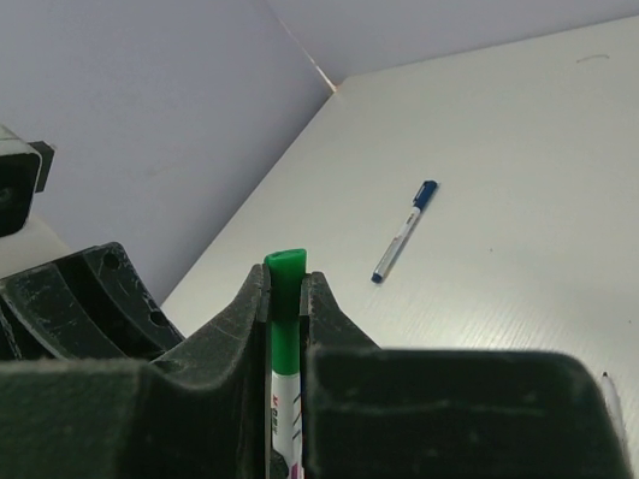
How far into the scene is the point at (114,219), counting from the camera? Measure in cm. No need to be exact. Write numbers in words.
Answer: seventy-seven centimetres
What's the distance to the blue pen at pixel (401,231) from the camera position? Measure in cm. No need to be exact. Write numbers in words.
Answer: fifty-three centimetres
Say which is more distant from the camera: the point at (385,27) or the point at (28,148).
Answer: the point at (385,27)
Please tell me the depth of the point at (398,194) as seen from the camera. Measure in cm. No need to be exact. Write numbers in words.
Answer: fifty-eight centimetres
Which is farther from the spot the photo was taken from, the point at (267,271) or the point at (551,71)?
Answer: the point at (551,71)
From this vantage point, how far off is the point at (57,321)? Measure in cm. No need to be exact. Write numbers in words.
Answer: seventeen centimetres
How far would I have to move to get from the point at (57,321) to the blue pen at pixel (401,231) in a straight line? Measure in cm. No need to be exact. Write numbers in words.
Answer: forty centimetres
